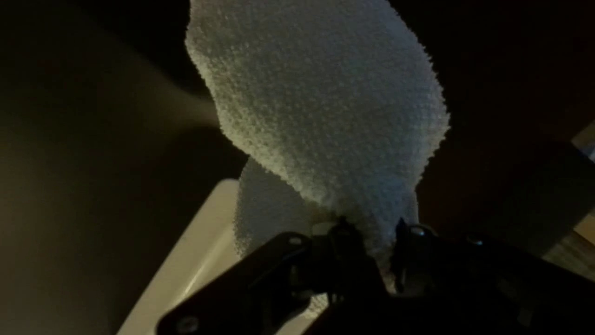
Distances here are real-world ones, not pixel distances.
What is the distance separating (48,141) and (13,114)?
3.3 cm

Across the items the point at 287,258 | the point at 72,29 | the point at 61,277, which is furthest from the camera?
the point at 61,277

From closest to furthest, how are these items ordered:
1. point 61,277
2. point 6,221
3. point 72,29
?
1. point 72,29
2. point 6,221
3. point 61,277

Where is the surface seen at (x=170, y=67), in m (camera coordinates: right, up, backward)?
(-0.115, 0.091, -0.303)

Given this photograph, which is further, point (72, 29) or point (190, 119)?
point (190, 119)

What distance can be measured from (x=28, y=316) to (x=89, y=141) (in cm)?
25.0

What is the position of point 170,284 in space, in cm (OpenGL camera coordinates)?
(-17.0, -15.3, -45.2)

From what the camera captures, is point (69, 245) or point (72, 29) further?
point (69, 245)

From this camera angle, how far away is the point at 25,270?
0.359 metres

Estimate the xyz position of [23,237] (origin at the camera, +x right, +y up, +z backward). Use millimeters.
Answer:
(-272, -67, -336)

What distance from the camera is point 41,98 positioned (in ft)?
0.889

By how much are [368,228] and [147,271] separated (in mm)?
399

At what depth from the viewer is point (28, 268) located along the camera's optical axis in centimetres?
36.0

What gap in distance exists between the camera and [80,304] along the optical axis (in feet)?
1.399

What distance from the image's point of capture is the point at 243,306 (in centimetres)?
8.8

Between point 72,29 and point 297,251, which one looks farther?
point 72,29

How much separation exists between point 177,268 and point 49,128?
0.232 metres

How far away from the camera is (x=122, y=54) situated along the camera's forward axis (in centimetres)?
27.9

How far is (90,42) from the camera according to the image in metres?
0.264

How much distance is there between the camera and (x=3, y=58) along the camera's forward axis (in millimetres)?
245

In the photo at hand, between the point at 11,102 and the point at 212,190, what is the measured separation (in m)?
0.203

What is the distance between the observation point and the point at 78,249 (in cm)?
37.5

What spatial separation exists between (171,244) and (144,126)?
0.570 feet
